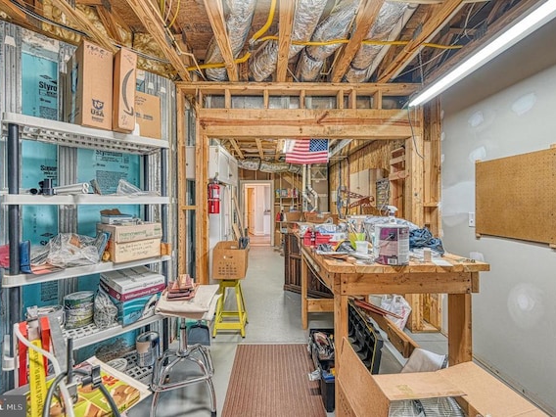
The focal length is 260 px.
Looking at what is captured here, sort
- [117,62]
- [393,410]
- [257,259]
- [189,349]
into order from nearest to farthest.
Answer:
[393,410] → [117,62] → [189,349] → [257,259]

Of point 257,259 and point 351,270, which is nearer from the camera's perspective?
point 351,270

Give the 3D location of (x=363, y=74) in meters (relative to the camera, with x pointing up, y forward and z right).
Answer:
(1.44, 2.85, 0.92)

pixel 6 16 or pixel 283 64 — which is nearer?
pixel 6 16

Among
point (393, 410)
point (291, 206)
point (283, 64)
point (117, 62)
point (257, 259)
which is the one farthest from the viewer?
point (291, 206)

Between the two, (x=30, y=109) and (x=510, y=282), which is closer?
(x=30, y=109)

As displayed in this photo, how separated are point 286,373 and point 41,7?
132 inches

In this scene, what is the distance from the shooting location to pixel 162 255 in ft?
6.13

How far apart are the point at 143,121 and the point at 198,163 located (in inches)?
40.0

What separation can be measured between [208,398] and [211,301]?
29.9 inches

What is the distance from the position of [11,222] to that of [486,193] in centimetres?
335

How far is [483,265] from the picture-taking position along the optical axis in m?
1.50

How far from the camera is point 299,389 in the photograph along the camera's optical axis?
204 centimetres

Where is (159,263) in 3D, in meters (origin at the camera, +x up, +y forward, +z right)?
(-0.51, 2.40, -1.11)

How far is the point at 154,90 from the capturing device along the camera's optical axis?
2.51 meters

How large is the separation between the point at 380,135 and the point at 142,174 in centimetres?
258

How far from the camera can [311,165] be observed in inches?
336

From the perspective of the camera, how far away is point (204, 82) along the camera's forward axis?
9.52 feet

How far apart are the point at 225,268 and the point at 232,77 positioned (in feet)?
6.81

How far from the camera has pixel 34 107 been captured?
1.81 metres

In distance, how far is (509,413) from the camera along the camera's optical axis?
1057 mm

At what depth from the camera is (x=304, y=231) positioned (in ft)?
8.43

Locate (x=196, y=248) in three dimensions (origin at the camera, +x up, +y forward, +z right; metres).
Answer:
(-0.45, 2.98, -0.94)
